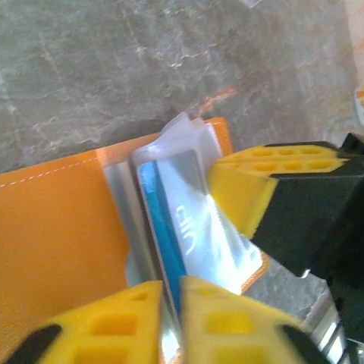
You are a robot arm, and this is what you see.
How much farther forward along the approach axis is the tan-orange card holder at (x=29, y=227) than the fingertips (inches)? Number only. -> 0.4
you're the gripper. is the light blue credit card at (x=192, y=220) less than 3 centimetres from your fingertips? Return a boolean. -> False
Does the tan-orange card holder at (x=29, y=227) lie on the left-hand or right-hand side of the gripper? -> left
